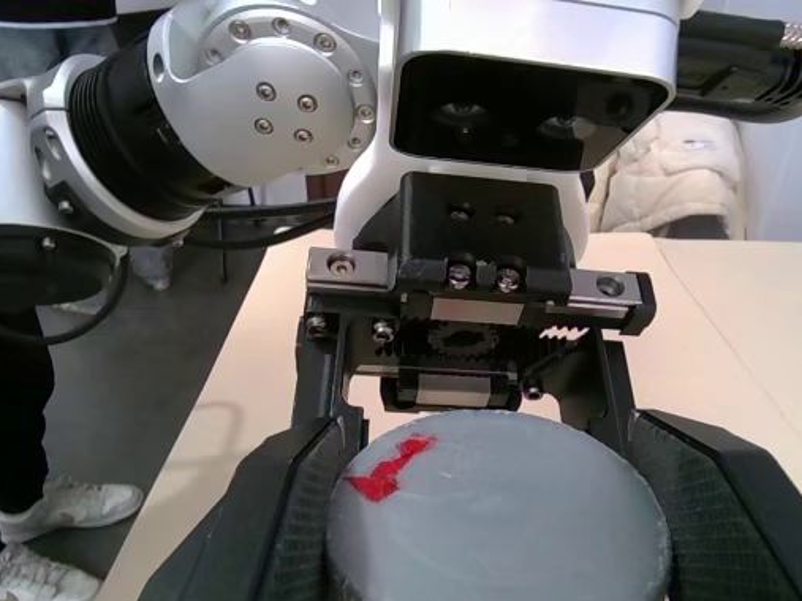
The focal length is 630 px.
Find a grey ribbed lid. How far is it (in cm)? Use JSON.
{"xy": [499, 546], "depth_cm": 8.3}
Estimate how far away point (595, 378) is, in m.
0.14
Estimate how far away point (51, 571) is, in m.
0.94
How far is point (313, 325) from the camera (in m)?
0.14
